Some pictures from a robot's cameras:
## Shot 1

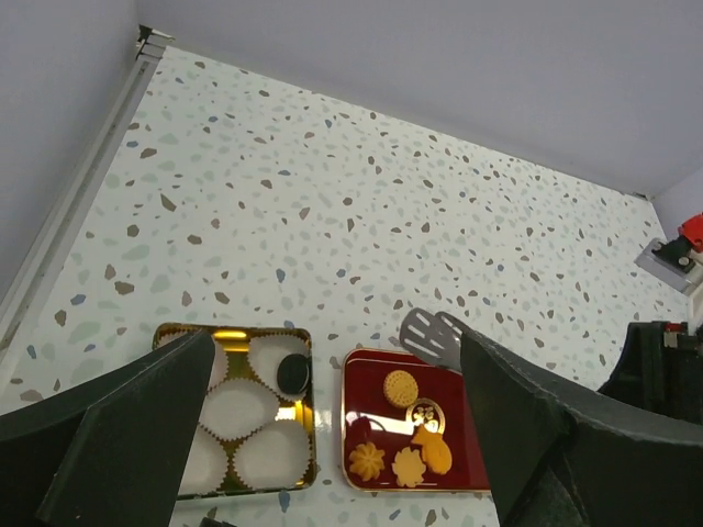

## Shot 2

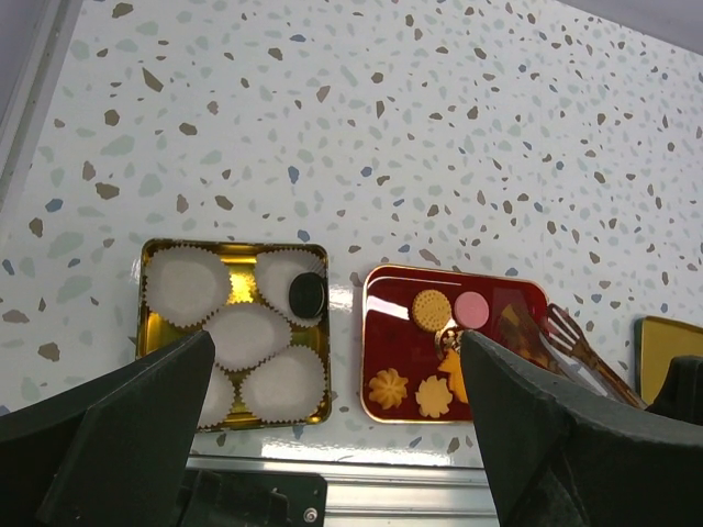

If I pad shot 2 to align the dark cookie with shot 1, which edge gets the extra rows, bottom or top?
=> Top
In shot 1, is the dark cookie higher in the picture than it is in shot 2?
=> No
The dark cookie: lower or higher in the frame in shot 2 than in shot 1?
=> Higher
